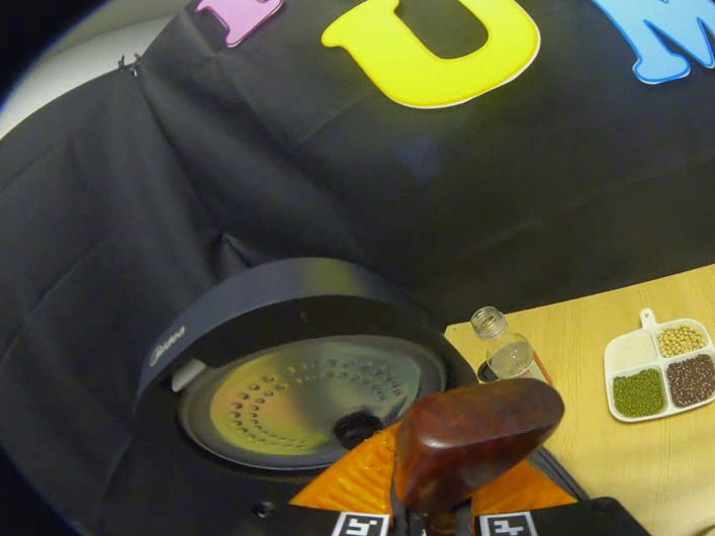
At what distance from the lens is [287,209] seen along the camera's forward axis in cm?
69.5

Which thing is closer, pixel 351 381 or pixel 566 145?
pixel 351 381

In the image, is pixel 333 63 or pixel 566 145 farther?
pixel 333 63

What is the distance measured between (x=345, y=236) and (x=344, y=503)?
626 mm

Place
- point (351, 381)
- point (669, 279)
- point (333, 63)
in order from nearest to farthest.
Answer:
point (351, 381) < point (669, 279) < point (333, 63)

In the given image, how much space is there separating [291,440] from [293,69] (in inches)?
27.34

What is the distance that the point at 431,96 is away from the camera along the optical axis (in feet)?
1.419

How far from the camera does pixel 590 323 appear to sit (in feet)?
1.411

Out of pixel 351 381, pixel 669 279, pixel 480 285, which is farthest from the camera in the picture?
pixel 480 285

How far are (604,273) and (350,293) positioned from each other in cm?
54.5

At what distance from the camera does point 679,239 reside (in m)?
0.345

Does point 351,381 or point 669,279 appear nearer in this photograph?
point 351,381

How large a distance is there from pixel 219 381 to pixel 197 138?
765 mm

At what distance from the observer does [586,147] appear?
0.372m

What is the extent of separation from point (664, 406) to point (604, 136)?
0.443m

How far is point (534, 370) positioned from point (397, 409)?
217 mm

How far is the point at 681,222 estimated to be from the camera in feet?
1.086

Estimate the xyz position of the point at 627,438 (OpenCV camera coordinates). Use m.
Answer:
(0.305, 0.230, 0.230)

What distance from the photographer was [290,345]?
15.3cm

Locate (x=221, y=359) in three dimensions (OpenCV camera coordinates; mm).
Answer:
(-66, 46, 139)

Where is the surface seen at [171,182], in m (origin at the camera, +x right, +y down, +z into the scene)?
(-0.518, -0.262, 0.742)

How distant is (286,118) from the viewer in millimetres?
601

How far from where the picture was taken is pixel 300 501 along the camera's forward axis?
0.075 meters
